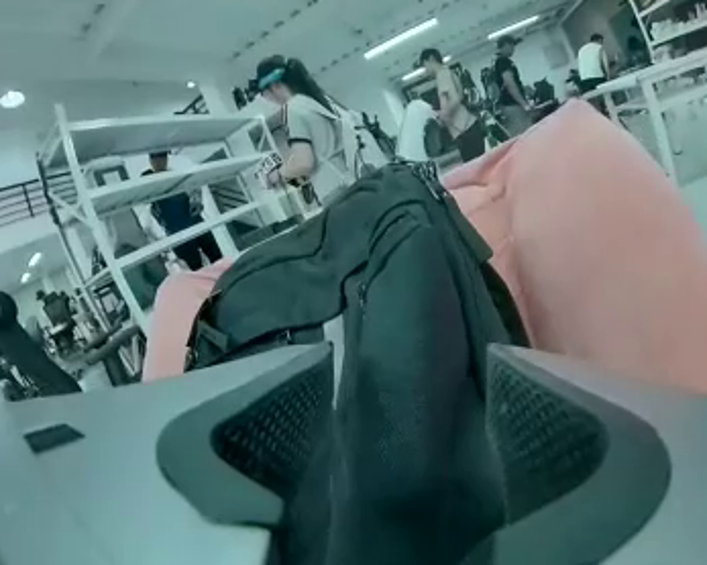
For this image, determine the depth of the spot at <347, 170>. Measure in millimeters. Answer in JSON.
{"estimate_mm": 1266}
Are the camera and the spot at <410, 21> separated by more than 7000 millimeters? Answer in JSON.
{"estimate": false}
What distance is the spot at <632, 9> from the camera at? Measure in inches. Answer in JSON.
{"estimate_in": 82.9}
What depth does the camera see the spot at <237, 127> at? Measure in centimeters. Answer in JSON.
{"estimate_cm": 296.8}
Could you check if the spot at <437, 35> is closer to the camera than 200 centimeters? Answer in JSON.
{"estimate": false}
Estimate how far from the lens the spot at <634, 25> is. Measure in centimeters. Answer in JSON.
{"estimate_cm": 229.5}
